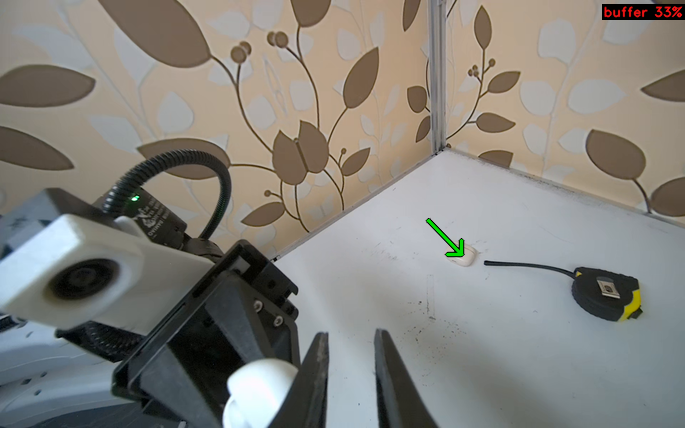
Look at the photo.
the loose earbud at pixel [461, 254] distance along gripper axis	32.0 cm
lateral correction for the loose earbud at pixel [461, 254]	Right
